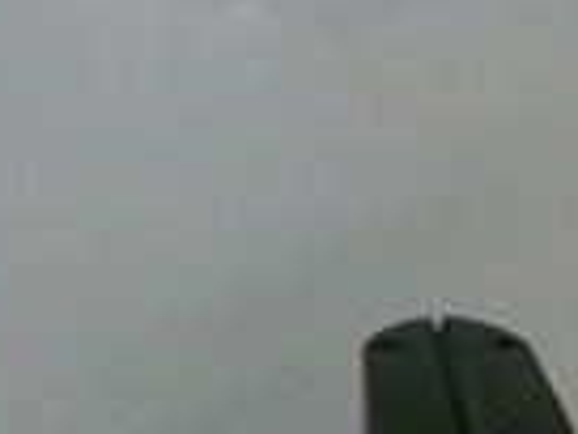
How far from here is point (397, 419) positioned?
88mm

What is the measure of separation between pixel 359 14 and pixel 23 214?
3.92 inches

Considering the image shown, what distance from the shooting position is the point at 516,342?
113 mm

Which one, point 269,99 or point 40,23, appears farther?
point 40,23

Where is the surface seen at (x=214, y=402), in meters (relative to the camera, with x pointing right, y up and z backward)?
(-0.015, -0.038, -0.187)

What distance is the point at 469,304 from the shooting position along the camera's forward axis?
19.2 cm

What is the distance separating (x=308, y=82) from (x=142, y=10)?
0.054m

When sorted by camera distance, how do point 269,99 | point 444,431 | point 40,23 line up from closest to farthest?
point 444,431, point 269,99, point 40,23

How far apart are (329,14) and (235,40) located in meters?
0.025

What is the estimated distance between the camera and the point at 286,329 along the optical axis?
19.5 centimetres

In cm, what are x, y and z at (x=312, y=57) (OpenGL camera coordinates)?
(0.7, 4.0, -24.2)

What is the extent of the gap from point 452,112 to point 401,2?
4.1 cm

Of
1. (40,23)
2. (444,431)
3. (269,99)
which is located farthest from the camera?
(40,23)

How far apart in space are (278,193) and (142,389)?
0.183 feet

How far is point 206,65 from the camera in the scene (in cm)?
24.4

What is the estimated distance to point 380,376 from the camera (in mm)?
100

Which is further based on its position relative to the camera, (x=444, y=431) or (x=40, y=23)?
(x=40, y=23)

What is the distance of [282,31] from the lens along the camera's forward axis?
0.249m

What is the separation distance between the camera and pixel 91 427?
187 mm

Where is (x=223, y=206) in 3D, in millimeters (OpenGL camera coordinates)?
(-15, 2, -217)

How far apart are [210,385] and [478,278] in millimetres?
61

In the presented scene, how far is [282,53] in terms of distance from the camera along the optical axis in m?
0.244

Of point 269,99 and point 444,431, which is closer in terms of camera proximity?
point 444,431
